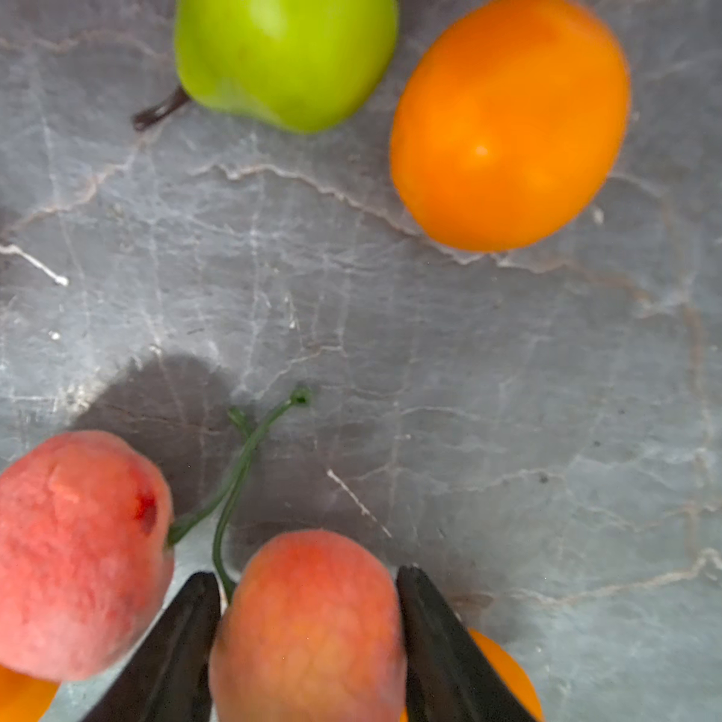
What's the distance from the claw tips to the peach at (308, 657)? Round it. The separation between the fingertips and the peach at (308, 657) measures 1 inch.
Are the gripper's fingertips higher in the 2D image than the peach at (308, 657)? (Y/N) Y.
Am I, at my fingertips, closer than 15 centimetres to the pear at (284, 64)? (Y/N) Y
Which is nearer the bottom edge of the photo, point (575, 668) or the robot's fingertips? Point (575, 668) is closer to the bottom edge than the robot's fingertips.
